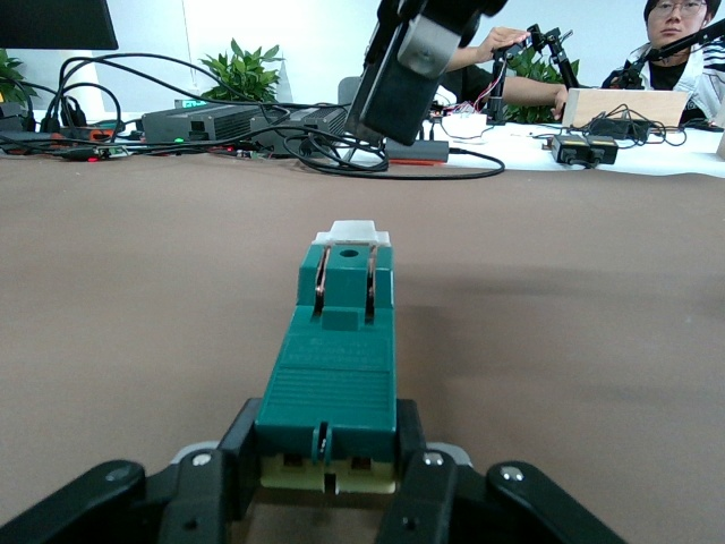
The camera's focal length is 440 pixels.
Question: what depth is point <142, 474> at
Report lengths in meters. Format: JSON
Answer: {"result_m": 0.108}

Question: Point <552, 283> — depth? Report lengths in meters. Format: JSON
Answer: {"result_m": 0.286}

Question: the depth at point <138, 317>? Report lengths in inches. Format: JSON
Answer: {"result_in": 9.5}

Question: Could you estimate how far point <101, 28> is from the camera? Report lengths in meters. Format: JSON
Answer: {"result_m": 0.707}

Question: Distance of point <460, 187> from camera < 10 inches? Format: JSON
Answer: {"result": false}

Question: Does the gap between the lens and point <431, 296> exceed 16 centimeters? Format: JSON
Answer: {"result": true}

